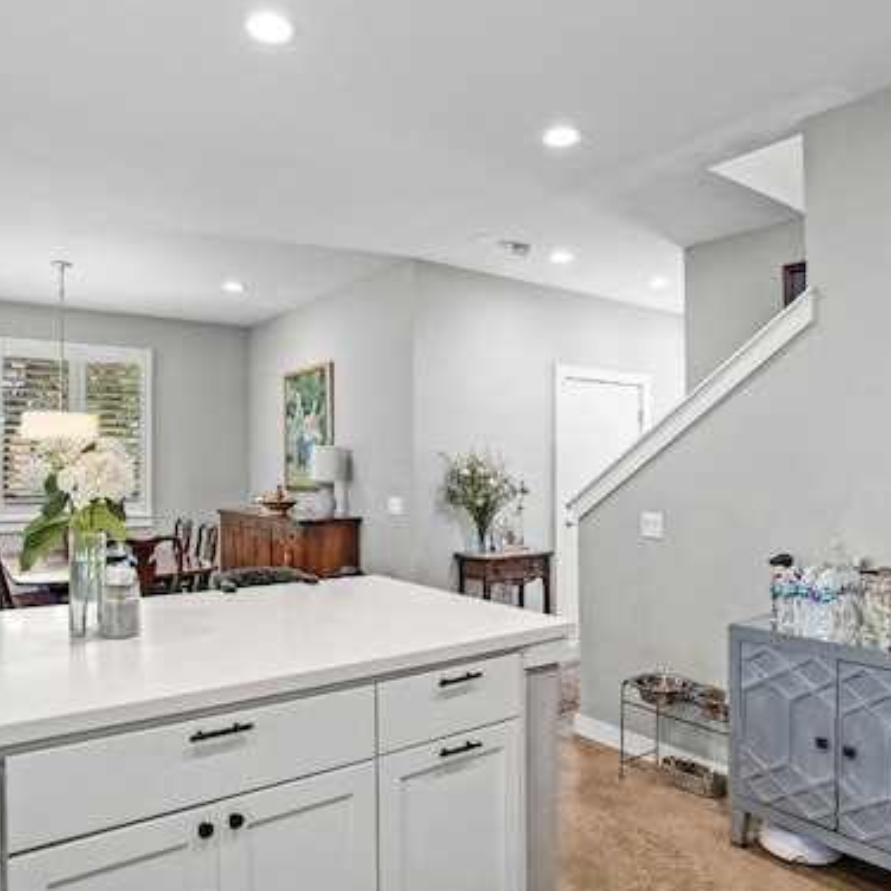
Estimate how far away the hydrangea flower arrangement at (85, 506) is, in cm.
185.4
